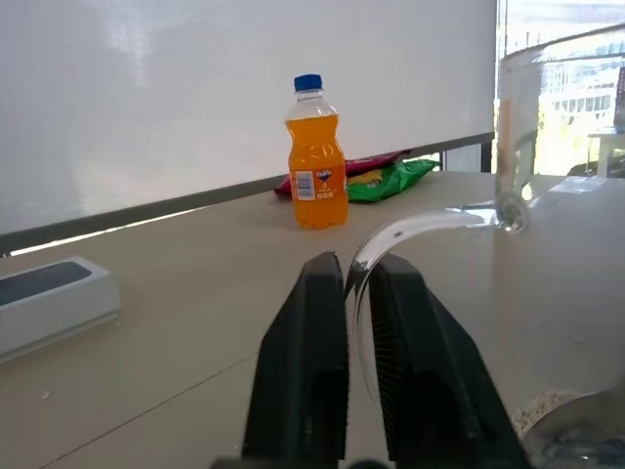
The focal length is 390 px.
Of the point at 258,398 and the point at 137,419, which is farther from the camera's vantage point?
the point at 137,419

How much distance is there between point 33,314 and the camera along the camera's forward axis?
0.23 meters

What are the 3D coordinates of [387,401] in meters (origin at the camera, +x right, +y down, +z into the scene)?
(0.014, 0.030, 0.070)

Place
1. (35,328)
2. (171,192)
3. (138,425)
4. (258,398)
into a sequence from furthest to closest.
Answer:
(171,192)
(35,328)
(138,425)
(258,398)

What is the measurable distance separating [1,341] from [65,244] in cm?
29.3

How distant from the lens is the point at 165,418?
0.18 metres

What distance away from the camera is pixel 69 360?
234mm

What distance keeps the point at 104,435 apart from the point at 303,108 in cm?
33.7

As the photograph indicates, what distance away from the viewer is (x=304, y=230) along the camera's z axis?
44.7 cm

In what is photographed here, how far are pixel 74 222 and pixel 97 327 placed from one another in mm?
413

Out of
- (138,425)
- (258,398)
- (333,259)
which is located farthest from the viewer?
(138,425)

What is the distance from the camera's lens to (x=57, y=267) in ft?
0.97

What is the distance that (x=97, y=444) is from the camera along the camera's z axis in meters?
0.17

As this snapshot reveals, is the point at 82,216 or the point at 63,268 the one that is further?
the point at 82,216

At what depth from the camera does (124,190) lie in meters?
0.65

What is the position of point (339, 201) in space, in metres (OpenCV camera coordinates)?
(0.030, -0.038, 0.434)

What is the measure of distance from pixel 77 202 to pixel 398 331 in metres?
0.67

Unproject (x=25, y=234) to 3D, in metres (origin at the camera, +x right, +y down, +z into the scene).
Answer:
(-0.426, -0.002, 0.565)

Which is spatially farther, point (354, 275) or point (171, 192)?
point (171, 192)

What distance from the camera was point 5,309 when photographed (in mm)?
224

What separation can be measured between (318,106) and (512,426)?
1.285 ft

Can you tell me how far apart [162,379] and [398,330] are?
18.1cm

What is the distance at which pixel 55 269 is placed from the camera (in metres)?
0.29
